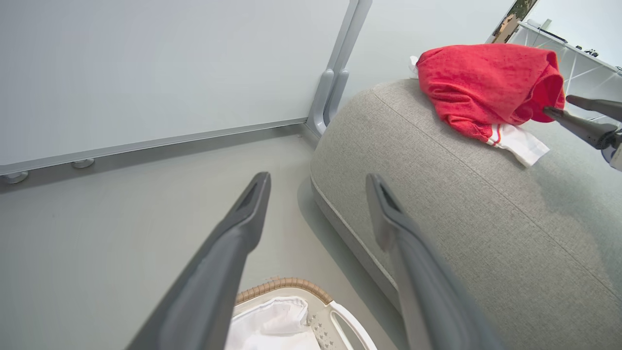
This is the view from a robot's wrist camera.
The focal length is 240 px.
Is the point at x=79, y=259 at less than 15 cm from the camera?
nope

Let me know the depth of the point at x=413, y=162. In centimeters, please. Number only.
33.3

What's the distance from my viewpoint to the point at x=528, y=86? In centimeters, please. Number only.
29.0

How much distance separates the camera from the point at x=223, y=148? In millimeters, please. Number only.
644

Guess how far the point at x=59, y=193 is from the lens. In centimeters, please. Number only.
42.2

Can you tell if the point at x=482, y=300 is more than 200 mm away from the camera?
yep

